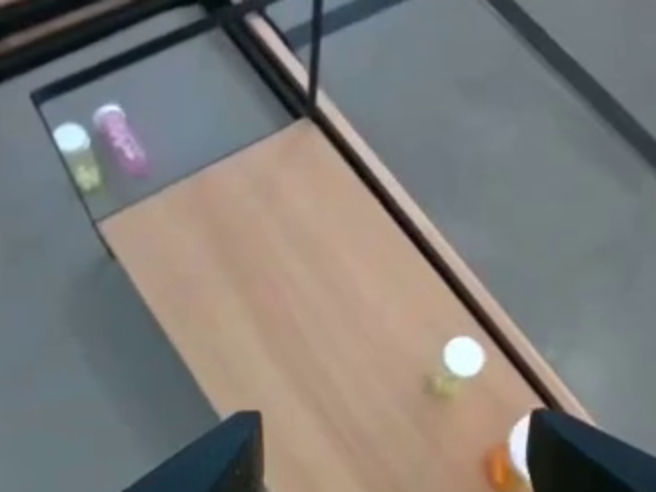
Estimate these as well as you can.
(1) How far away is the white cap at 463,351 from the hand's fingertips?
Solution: 31.1 centimeters
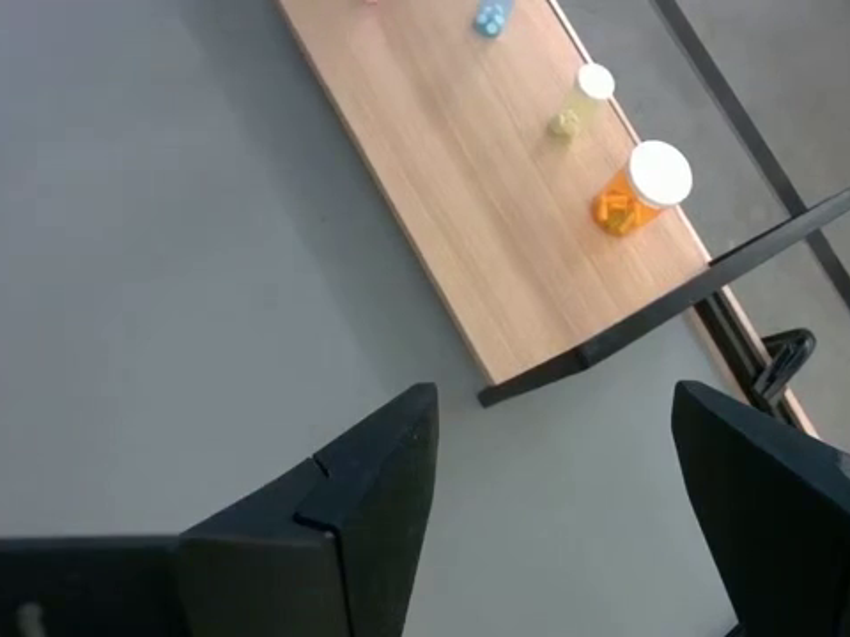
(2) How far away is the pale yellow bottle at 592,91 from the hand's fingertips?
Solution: 31.5 centimeters
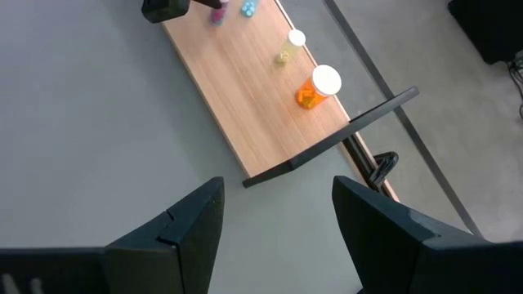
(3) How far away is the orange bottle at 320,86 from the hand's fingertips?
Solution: 28.0 centimeters
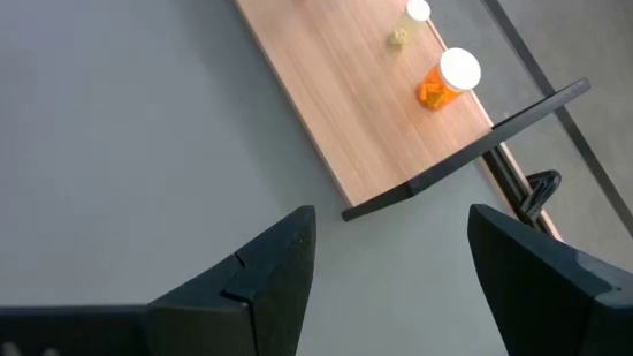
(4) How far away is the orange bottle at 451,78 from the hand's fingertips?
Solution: 28.0 centimeters
